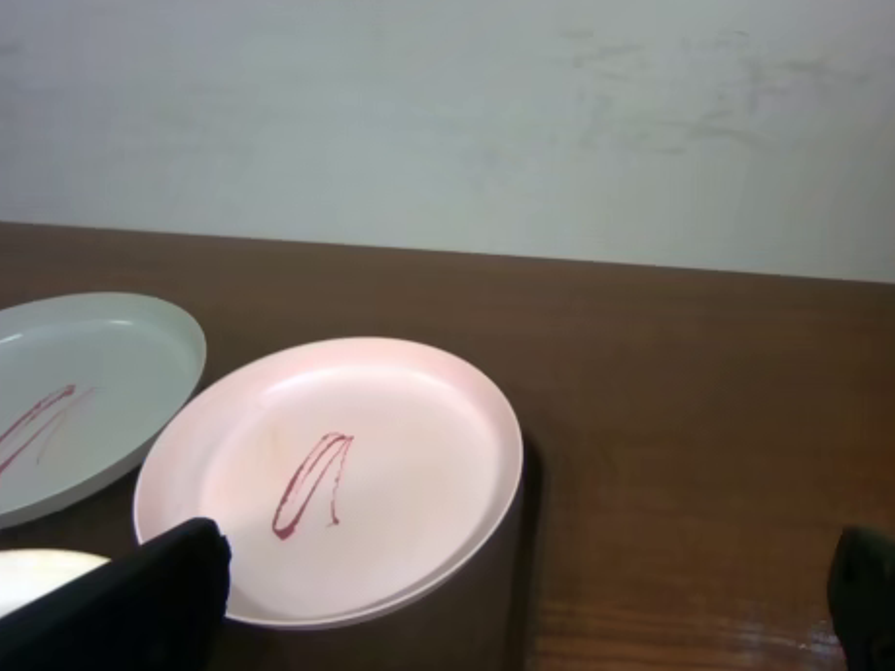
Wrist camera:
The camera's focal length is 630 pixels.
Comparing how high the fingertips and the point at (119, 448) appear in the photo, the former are lower.
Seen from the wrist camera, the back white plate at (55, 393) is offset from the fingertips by 11.2 inches left.
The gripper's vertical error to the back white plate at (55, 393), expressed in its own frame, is 4.9 inches down.
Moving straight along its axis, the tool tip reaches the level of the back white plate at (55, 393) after 9.9 inches.
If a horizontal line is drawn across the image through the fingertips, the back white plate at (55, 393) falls above it.
